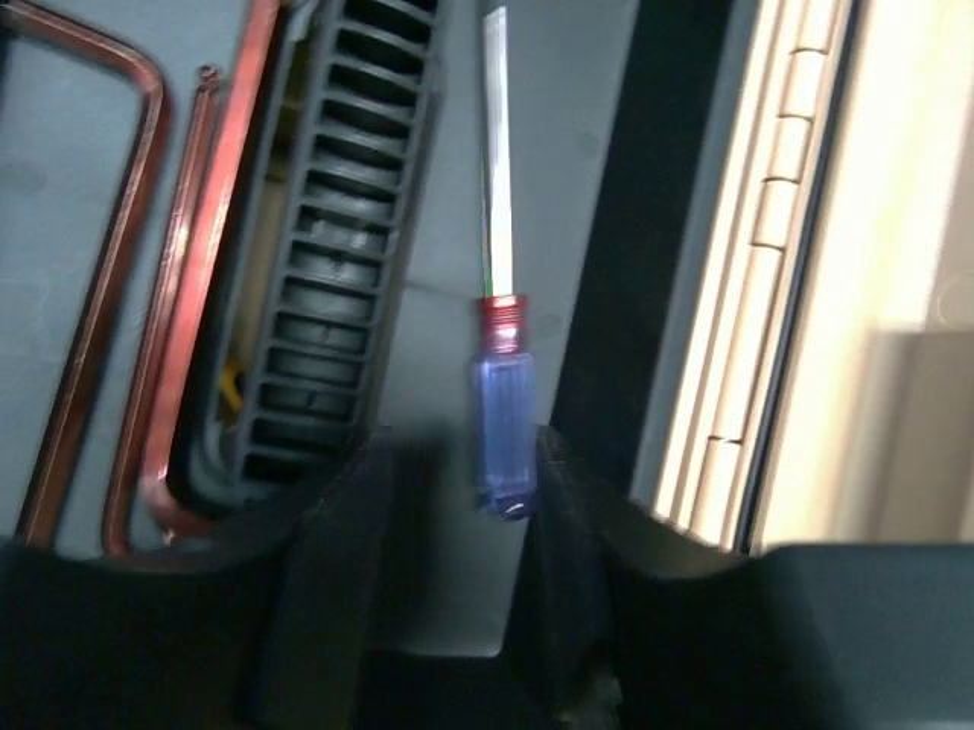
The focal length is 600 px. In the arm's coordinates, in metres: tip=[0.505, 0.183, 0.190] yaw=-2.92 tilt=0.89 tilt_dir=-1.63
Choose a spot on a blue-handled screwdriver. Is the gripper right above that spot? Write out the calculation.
Blue-handled screwdriver: pixel (502, 418)
Going straight down, the gripper lands at: (420, 418)
Gap right in the picture ≈ 0.027 m
Gap up in the picture ≈ 0.000 m
Picture right, in the arm's axes = (cos(yaw), sin(yaw)) = (cos(-2.92), sin(-2.92)) = (-0.976, -0.220)
Picture up, in the arm's axes = (-sin(yaw), cos(yaw)) = (0.220, -0.976)
Move = gap right * picture right + gap up * picture up = 0.027 * (-0.976, -0.220) + 0.000 * (0.220, -0.976) = (-0.026, -0.006) m
Target = tip + move = (0.505, 0.183) + (-0.026, -0.006) = (0.479, 0.177) m
Distance to move = sqrt((-0.026)^2 + (-0.006)^2) = 0.027 m
Lined up (within 0.02 m)? 0.027 >= 0.02, so no
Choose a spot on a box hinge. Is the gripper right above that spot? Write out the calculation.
Box hinge: pixel (792, 228)
Going straight down, the gripper lands at: (420, 418)
Gap right in the picture ≈ 0.096 m
Gap up in the picture ≈ 0.058 m
Picture right, in the arm's axes = (cos(yaw), sin(yaw)) = (cos(-2.92), sin(-2.92)) = (-0.976, -0.220)
Picture up, in the arm's axes = (-sin(yaw), cos(yaw)) = (0.220, -0.976)
Move = gap right * picture right + gap up * picture up = 0.096 * (-0.976, -0.220) + 0.058 * (0.220, -0.976) = (-0.081, -0.078) m
Target = tip + move = (0.505, 0.183) + (-0.081, -0.078) = (0.424, 0.105) m
Distance to move = sqrt((-0.081)^2 + (-0.078)^2) = 0.112 m
Lined up (within 0.02 m)? 0.112 >= 0.02, so no
